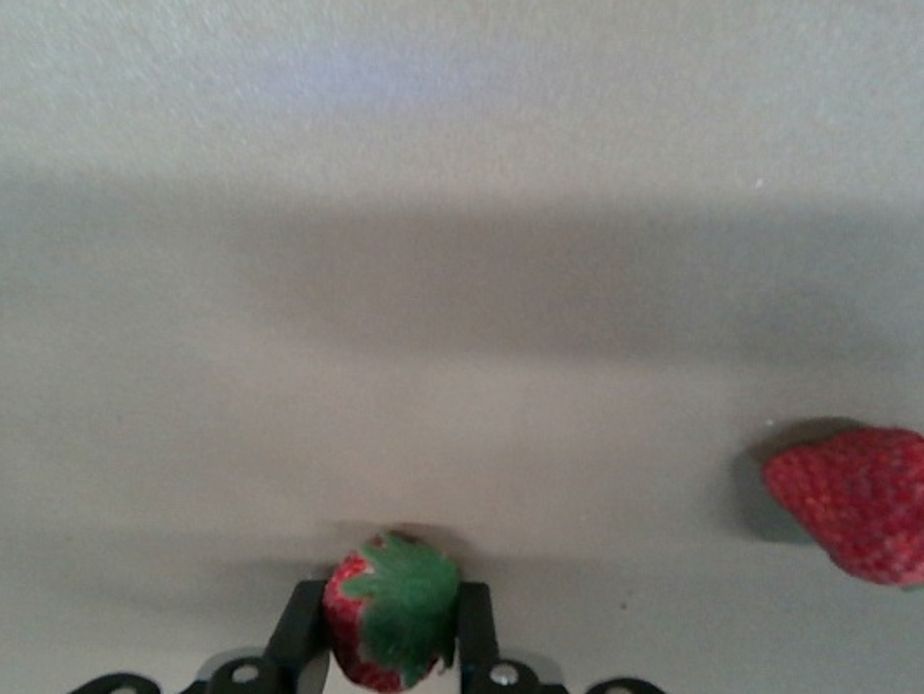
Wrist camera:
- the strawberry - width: 2.9 centimetres
